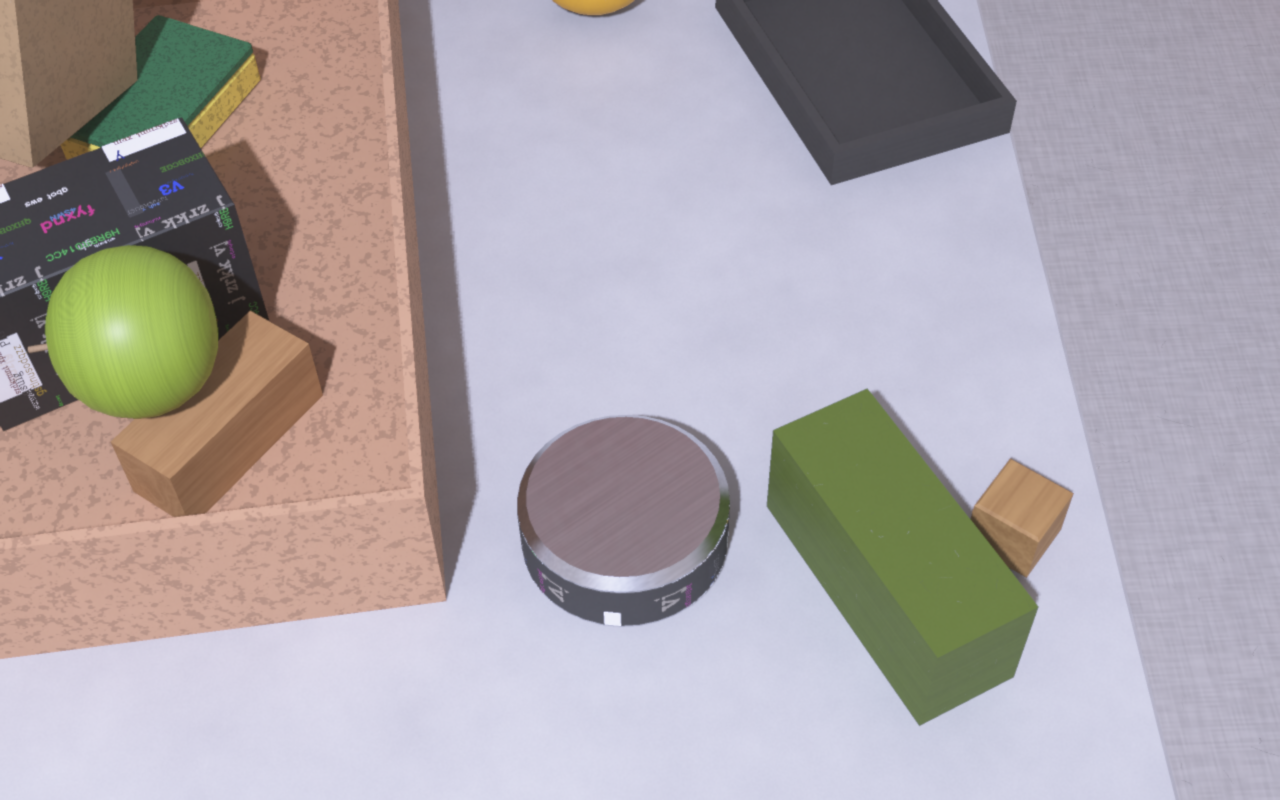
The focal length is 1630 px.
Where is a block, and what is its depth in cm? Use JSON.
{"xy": [897, 556], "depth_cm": 60.3}
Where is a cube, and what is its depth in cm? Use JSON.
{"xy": [1021, 515], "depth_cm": 64.3}
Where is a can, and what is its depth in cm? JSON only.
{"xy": [623, 520], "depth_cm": 63.7}
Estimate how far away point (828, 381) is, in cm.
72.3
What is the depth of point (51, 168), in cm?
69.9
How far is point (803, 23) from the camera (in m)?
0.867
